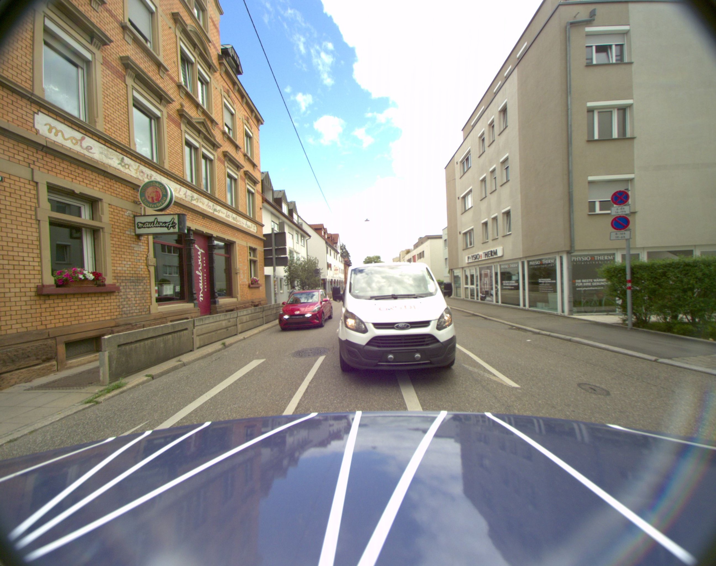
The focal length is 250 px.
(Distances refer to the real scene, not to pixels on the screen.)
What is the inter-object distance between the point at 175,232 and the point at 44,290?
2.57 meters

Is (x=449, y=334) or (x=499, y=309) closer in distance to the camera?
(x=449, y=334)

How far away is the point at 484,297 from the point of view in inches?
659

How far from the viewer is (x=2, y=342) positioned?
4179mm

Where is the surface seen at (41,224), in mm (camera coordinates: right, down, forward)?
(-5963, -1145, 4718)

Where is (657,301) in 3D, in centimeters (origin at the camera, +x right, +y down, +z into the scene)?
(738, 39, 623)

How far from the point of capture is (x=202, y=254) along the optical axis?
31.9ft

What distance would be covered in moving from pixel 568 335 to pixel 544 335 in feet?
1.80

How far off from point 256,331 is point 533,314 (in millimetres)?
11440

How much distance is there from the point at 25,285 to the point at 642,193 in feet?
57.4

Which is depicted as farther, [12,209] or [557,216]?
[557,216]

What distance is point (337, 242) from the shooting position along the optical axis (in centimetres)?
5879

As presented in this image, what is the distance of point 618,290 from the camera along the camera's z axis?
6985 mm

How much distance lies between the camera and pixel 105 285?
229 inches

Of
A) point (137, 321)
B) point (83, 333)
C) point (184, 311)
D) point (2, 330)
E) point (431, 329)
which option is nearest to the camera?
point (431, 329)

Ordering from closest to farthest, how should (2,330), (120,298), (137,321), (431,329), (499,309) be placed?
1. (431,329)
2. (2,330)
3. (120,298)
4. (137,321)
5. (499,309)

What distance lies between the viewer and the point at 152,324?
7.02 m

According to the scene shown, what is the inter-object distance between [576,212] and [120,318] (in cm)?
1482

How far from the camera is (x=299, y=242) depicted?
30.4m

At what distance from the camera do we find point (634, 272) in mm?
6550

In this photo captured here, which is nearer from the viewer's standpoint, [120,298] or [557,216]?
[120,298]

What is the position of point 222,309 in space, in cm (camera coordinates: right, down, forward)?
(-567, 98, 1038)

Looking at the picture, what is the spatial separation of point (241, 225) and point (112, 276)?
7064 mm
